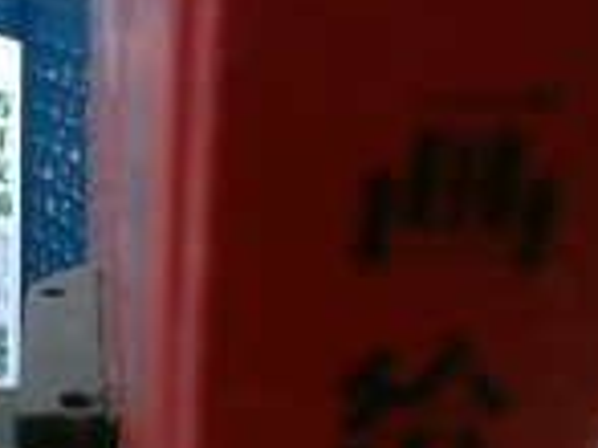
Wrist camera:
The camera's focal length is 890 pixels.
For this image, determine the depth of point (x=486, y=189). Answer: 3.9 centimeters
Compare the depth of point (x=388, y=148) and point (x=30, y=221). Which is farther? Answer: point (x=30, y=221)
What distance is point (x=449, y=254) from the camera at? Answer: 4.0 centimeters
